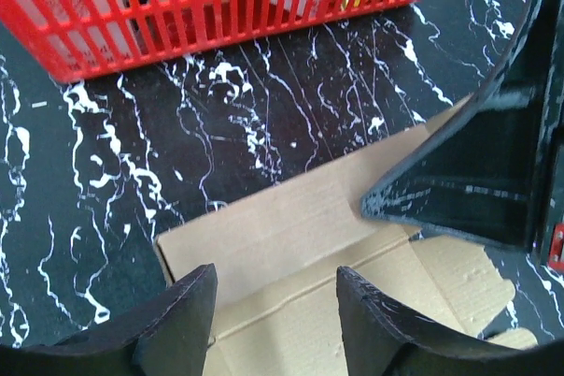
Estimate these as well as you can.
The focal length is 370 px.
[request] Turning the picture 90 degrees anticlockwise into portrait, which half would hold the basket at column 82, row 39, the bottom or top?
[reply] Bottom
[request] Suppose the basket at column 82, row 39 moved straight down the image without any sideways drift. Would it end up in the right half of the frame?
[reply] No
